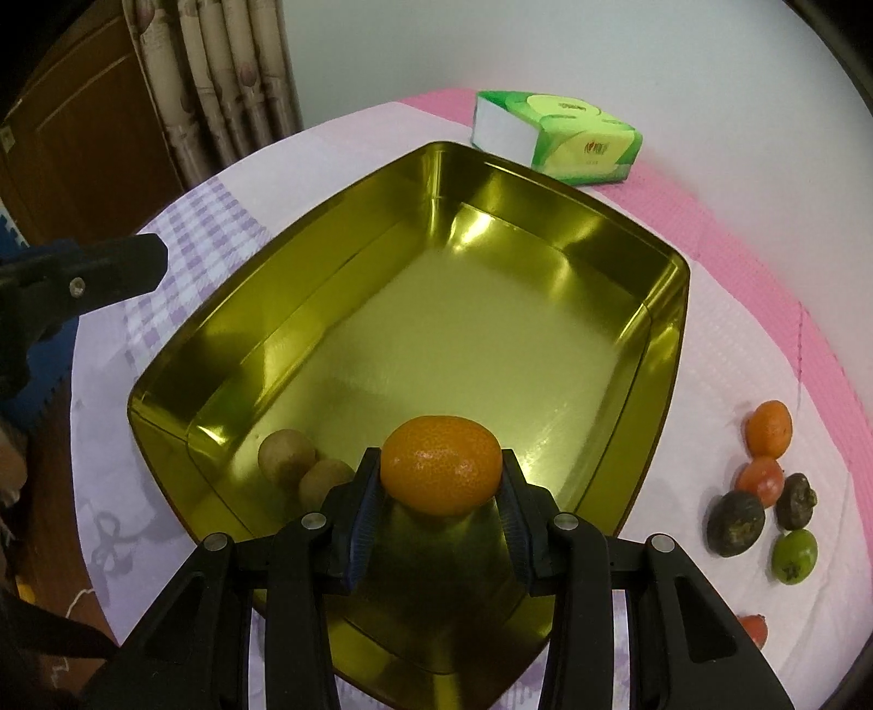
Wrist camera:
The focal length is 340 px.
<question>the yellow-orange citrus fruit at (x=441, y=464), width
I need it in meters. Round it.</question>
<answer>Approx. 0.04 meters.</answer>
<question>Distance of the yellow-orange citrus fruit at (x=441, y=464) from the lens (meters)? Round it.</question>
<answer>Approx. 0.10 meters.</answer>
